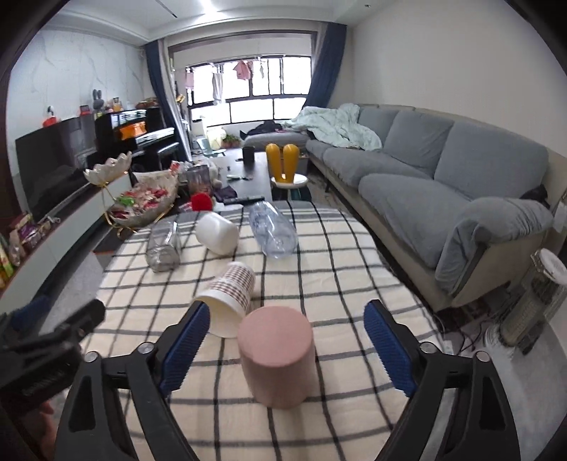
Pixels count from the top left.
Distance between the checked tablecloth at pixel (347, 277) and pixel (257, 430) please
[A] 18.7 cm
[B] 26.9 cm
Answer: B
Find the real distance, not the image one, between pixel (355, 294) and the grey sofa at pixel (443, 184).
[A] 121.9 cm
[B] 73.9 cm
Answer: A
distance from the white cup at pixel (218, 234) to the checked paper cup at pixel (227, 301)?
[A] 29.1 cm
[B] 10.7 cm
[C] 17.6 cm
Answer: C
